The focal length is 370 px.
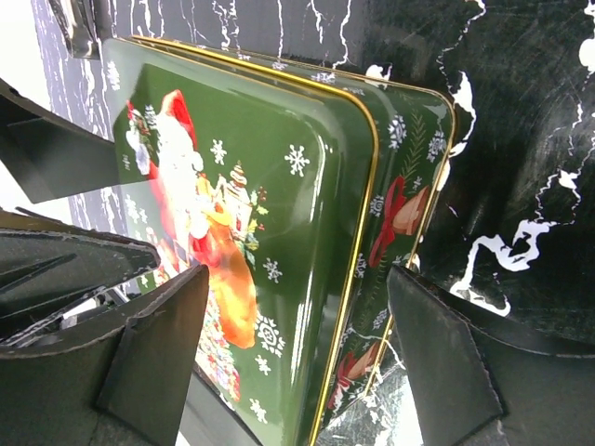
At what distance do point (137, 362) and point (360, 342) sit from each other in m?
0.09

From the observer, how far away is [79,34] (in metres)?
0.38

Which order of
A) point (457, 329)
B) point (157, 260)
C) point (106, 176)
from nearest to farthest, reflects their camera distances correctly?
point (457, 329)
point (157, 260)
point (106, 176)

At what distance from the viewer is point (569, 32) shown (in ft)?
0.35

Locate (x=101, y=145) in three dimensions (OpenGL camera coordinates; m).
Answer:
(-0.122, 0.050, -0.221)

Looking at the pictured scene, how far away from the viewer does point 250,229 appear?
0.13 metres

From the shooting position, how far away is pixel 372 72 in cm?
15.8

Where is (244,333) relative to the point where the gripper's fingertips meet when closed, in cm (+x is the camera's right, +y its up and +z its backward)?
(-2.2, -2.5, -0.3)

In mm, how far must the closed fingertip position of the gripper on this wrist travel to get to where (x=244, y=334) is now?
34

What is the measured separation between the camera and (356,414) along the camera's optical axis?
21.3 centimetres

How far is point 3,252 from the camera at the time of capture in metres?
0.14

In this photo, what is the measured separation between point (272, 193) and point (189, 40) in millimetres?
201

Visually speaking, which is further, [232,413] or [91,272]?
[232,413]

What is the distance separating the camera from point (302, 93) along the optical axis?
0.10m

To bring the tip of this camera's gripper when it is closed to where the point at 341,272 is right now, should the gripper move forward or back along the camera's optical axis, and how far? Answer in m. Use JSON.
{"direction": "back", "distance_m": 0.033}

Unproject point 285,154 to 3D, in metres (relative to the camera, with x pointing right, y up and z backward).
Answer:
(-0.004, 0.021, -0.104)

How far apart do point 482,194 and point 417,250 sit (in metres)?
0.04

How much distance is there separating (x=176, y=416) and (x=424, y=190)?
113mm

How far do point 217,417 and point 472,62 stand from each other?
0.37 meters

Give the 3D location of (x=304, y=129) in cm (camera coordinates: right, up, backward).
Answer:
(0.1, 2.6, -9.6)

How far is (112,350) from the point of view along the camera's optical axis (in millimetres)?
75

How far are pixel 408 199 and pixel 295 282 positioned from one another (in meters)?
0.05

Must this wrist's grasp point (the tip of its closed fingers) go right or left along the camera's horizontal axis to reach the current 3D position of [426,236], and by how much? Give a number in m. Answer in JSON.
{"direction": "right", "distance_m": 0.055}

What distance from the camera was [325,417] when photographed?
167 millimetres

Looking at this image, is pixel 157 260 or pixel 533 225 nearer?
pixel 533 225

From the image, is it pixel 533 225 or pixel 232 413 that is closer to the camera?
pixel 533 225

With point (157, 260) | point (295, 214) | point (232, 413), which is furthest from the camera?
point (232, 413)
